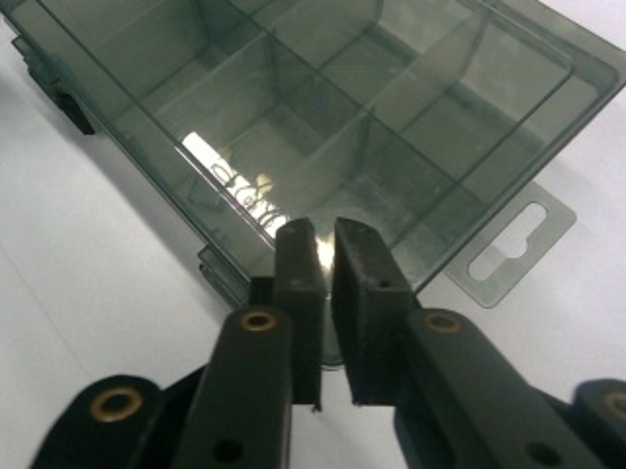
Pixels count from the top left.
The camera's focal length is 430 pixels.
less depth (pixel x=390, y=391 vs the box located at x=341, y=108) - pixel x=390, y=391
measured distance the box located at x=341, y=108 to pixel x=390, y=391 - 4.0 inches
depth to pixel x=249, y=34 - 6.4 inches
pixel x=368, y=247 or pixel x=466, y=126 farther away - pixel x=466, y=126
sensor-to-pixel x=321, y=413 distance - 5.8 inches
